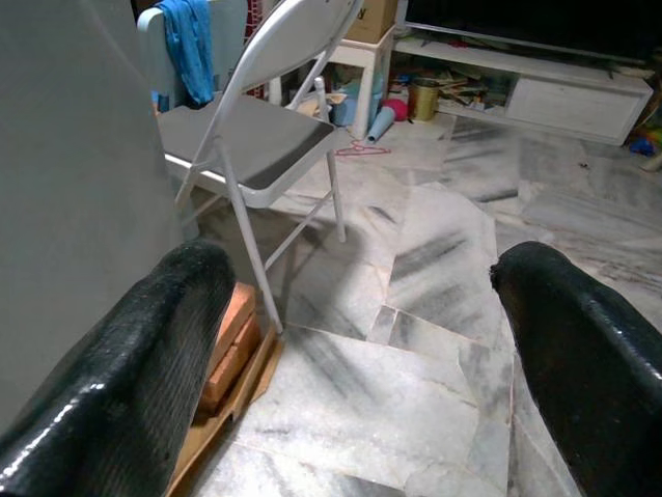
From the camera, how far is the spot at (249, 403)?
89.8 centimetres

Okay, the spot at (345, 235) versus the spot at (496, 357): which one's closer to the camera?
the spot at (496, 357)

Tell me if the spot at (454, 265) is beyond 60 centimetres from the camera.
yes

Who is nearer to the camera, the spot at (454, 334) or the spot at (296, 430)?
the spot at (296, 430)

